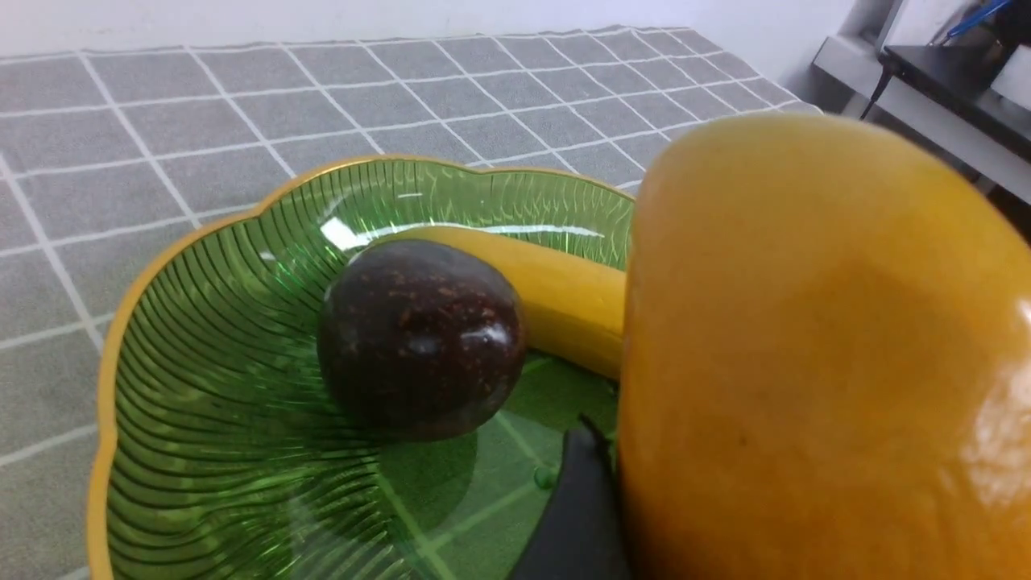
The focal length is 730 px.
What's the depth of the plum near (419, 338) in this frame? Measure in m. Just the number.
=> 0.194
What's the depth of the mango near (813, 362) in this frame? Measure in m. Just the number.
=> 0.074
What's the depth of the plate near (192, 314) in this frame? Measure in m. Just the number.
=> 0.203
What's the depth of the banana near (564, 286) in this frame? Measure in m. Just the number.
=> 0.261
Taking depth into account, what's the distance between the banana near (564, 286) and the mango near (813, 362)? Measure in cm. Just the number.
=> 18.8
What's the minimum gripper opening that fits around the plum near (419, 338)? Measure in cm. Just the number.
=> 6.0
